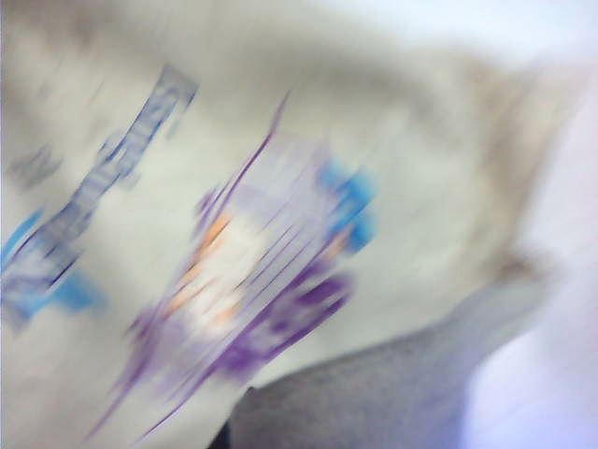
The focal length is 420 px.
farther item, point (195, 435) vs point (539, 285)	point (539, 285)
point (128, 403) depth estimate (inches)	8.8
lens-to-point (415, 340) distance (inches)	10.3
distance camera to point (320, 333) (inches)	9.7
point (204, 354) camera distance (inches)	9.1
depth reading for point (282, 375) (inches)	9.5
